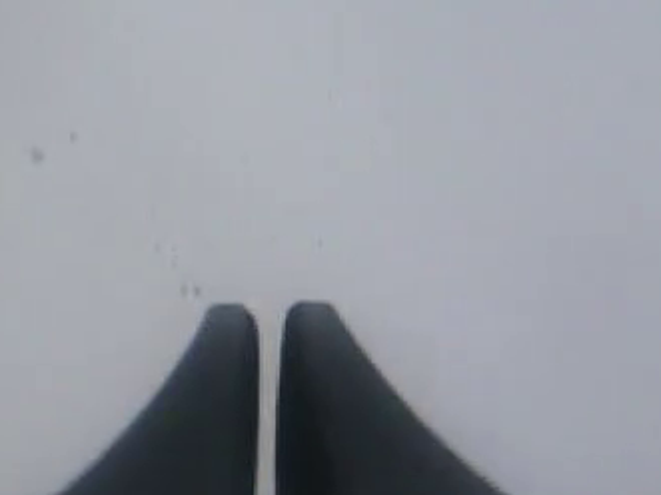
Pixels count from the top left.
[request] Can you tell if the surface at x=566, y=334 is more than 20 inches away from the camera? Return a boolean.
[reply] True
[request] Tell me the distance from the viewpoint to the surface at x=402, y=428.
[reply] 9.1 centimetres
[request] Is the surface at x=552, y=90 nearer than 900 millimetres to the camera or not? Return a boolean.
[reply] True
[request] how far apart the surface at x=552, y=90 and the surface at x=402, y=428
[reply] 68.0 centimetres
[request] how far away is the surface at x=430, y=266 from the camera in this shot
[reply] 72.3 centimetres
